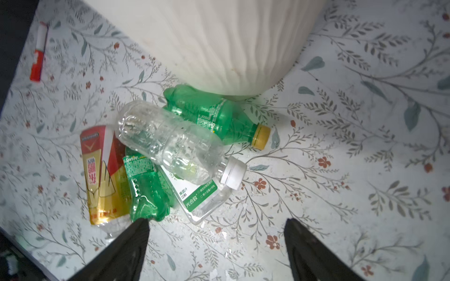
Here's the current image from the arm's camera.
In the camera image, if the gripper moves a little to the left, is it moving toward or away from the red-and-gold label near <99, 170>?
=> toward
Does nudging the red-and-gold label near <99, 170> toward the right edge of the picture mean closing in on the green-and-white label near <202, 197> sideways?
=> yes
To widen the gap between the green Sprite bottle near <146, 190> and the white cap near <234, 173> by nudging only the white cap near <234, 173>, which side of the white cap near <234, 173> do you touch, left or right, in the camera's view?
=> left
